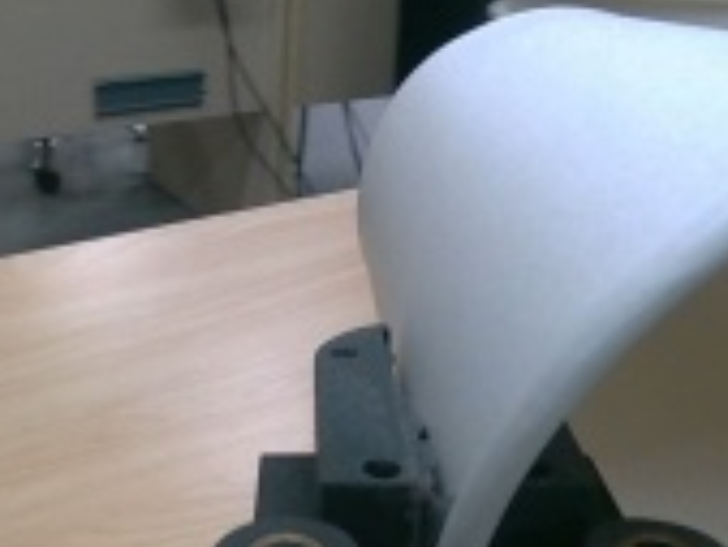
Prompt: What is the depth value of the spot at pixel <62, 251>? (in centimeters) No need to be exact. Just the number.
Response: 53

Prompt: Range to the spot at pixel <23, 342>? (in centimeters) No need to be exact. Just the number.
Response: 44

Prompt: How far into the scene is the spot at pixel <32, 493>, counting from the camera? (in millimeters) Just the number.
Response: 338

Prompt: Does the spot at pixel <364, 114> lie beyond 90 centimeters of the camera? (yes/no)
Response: Yes

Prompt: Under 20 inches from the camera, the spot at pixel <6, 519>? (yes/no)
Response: Yes

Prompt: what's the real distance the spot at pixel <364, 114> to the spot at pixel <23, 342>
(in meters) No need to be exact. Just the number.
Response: 1.59

